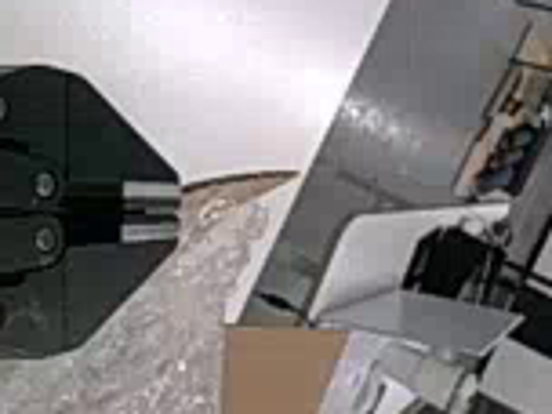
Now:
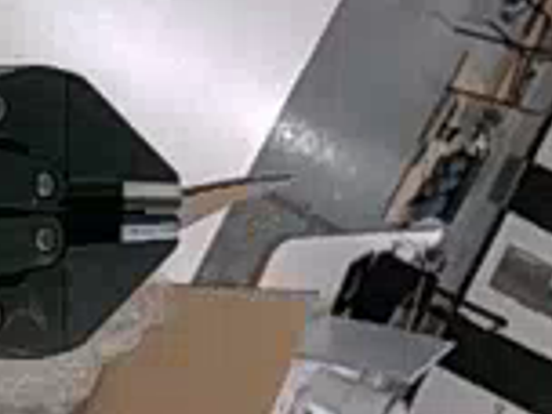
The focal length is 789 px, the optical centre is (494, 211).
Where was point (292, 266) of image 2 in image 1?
[361, 244]
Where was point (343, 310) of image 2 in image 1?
[412, 285]
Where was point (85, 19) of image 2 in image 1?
[156, 8]
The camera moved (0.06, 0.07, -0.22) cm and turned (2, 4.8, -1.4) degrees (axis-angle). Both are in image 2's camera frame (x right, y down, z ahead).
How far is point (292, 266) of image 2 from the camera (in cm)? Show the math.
In image 1: (361, 244)
Lens distortion: small
Corrected for the turn = (361, 244) rotated by (-2, -4.8, 1.4) degrees = (290, 268)
Disparity in x = 290 - 292 = -2 px, too small to triangulate
Depth by eye ≈ 112.5 cm
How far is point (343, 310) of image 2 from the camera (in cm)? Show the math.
In image 1: (412, 285)
Lens distortion: small
Corrected for the turn = (412, 285) rotated by (-2, -4.8, 1.4) degrees = (342, 311)
Disparity in x = 342 - 343 = -1 px, too small to triangulate
Depth by eye ≈ 150.3 cm
